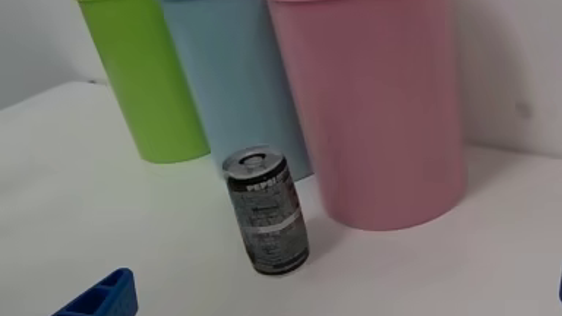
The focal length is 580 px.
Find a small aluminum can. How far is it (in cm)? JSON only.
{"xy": [267, 211], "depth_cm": 46.6}
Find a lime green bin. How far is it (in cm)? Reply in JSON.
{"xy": [142, 59], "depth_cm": 67.4}
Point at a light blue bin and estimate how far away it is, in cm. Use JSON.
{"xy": [236, 63], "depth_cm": 57.0}
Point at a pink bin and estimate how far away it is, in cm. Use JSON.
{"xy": [376, 84], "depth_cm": 46.2}
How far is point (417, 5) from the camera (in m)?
0.446
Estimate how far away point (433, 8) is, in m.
0.459
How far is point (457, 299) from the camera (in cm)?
43.3
